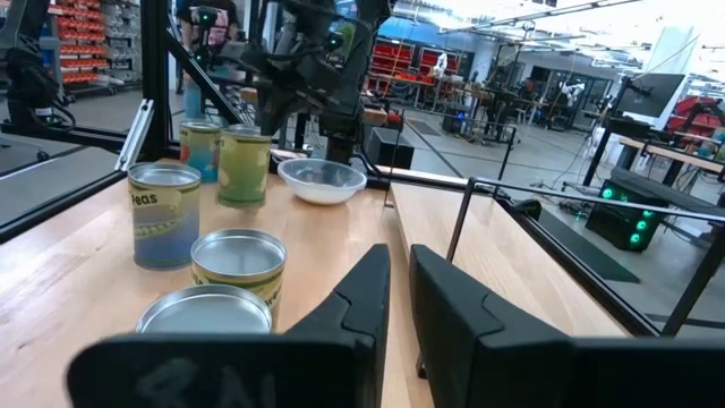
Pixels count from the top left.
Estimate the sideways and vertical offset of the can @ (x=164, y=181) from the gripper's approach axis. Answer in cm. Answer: Left: 20.9cm / down: 5.1cm
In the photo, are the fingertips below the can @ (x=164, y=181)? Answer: Yes
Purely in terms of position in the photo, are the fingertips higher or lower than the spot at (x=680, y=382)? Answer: Higher
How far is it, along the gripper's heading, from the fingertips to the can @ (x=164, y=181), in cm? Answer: About 25.2cm
